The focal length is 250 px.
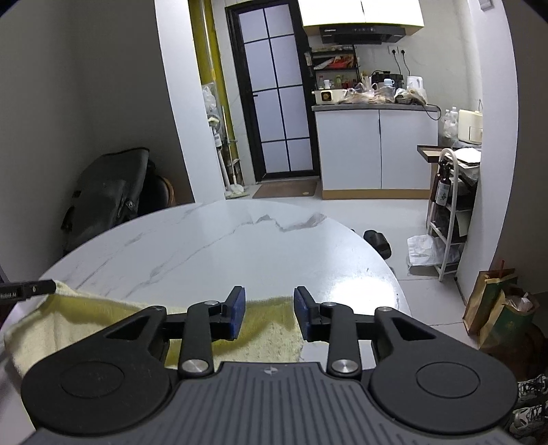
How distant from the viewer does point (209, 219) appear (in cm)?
42.1

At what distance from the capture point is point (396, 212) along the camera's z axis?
1759 millimetres

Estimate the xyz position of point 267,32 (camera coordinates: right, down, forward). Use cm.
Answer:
(-3.9, -191.3, 188.6)

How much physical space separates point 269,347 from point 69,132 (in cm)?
109.8

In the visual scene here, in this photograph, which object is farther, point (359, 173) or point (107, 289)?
point (359, 173)

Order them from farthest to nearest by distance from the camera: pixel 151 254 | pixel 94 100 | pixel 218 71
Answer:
pixel 218 71, pixel 94 100, pixel 151 254

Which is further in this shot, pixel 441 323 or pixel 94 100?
pixel 441 323

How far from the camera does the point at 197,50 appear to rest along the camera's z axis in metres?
1.928

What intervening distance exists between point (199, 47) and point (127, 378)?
8.817ft

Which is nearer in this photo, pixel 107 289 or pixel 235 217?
pixel 107 289

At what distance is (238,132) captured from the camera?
2461mm

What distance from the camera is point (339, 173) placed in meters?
1.950

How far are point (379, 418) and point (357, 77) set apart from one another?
7.849ft

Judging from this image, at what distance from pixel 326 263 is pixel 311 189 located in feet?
7.039

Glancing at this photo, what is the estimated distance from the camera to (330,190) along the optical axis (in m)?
2.048

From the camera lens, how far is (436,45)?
58.40 inches

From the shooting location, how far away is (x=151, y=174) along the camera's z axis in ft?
2.648

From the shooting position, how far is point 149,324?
7.4 cm

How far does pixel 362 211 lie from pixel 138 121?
1615mm

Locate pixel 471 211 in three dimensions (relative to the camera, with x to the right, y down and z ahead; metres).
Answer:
(0.925, -0.092, 0.904)

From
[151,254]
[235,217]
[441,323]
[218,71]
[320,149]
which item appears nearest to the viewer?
[151,254]

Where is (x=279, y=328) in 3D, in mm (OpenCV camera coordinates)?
(7, 80, 199)

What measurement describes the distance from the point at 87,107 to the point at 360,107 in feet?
5.597
